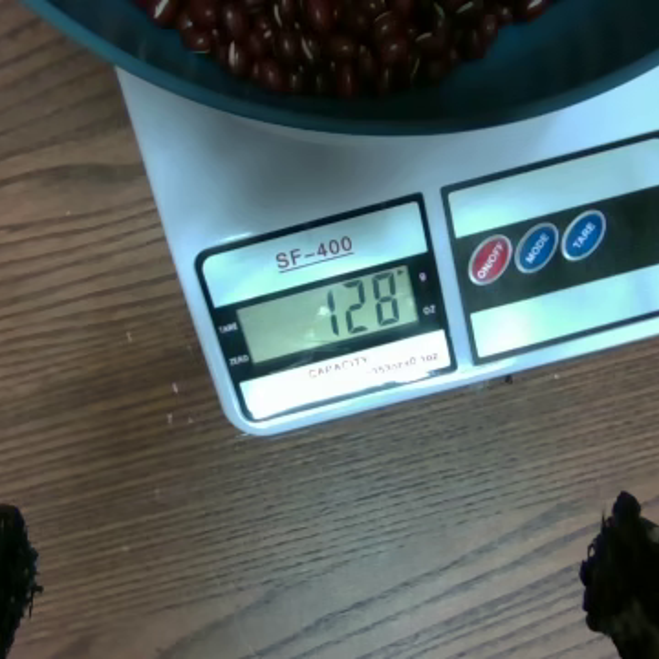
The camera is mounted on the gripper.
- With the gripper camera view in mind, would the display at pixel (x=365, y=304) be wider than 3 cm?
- no
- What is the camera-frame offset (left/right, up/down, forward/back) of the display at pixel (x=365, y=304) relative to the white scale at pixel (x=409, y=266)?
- 1.3 cm to the left, 1.1 cm down and 0.3 cm forward
